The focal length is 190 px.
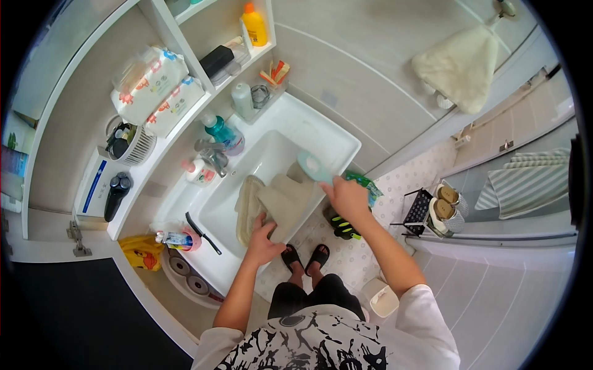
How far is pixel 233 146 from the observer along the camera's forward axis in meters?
0.674

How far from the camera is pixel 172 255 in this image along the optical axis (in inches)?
28.57

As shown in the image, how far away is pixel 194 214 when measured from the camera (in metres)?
0.717

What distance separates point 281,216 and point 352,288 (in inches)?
51.29

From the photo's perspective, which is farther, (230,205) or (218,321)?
(230,205)

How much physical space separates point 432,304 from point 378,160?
2.097 ft

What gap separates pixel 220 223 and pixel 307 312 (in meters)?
0.517

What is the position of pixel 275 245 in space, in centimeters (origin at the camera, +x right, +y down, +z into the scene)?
(-4.1, 16.6, 46.7)

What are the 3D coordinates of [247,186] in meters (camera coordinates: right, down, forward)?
(-0.180, 0.024, 0.768)

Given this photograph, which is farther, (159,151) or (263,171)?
(263,171)

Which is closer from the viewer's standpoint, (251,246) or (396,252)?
(396,252)

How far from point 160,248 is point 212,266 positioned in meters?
0.289

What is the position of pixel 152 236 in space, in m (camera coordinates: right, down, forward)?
(-0.603, 0.241, 0.639)

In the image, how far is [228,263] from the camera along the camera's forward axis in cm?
66.0

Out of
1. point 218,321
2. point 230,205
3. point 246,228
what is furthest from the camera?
point 230,205

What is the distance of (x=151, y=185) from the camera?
1.822 feet

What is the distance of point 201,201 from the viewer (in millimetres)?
727

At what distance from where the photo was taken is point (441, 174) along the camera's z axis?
1531 mm

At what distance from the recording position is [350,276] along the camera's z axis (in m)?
1.368

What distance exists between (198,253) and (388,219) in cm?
147.3

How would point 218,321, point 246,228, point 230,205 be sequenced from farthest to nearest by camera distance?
point 230,205
point 246,228
point 218,321

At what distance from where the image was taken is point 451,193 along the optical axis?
2.607 feet

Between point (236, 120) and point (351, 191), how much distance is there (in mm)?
521
